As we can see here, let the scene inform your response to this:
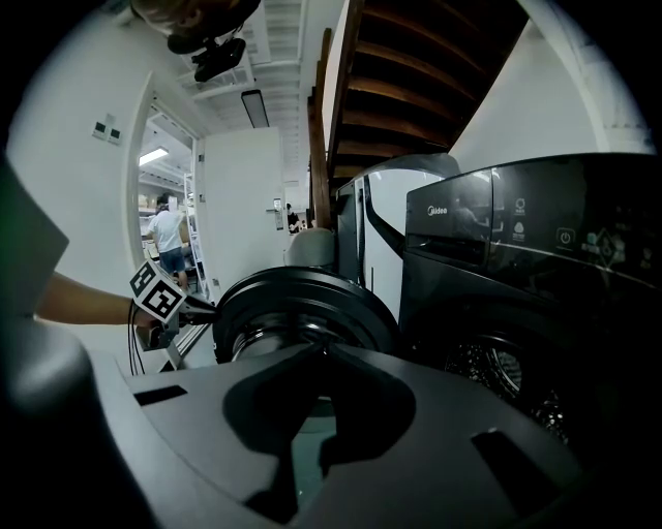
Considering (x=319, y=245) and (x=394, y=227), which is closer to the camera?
(x=394, y=227)

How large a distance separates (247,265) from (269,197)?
751 mm

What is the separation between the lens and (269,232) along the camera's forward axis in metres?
1.566

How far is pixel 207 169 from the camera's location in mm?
1235

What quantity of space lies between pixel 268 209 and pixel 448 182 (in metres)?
1.614

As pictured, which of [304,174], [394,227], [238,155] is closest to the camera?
[394,227]

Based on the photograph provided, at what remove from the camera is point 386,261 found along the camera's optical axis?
1.999 ft

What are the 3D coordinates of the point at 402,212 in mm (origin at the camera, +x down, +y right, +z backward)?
(-205, 278, -522)

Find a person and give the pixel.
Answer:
[167, 232]

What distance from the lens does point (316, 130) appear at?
4.342 feet

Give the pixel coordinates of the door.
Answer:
(301,305)

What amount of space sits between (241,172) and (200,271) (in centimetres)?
149.5

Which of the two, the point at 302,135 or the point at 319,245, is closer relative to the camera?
the point at 319,245

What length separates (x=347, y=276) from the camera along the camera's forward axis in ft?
3.073

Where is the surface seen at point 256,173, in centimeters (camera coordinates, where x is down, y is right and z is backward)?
(-97.9, -73.2, -137.6)

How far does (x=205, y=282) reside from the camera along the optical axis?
185.9cm

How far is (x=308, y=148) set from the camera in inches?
104.62

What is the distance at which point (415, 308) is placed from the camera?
301 mm

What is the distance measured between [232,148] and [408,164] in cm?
173.2
